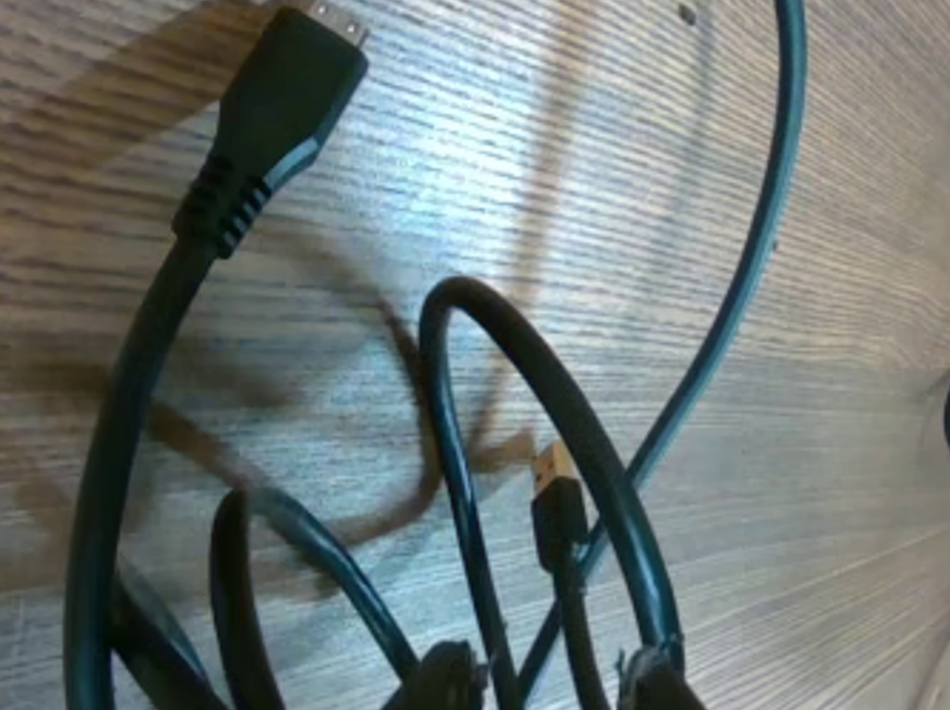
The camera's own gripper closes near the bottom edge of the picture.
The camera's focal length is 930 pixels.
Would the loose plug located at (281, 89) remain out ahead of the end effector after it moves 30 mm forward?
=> yes
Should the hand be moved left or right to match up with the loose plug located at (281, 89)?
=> The answer is left.
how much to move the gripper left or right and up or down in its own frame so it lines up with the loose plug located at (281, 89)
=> Move the gripper 41 mm to the left and 49 mm up.
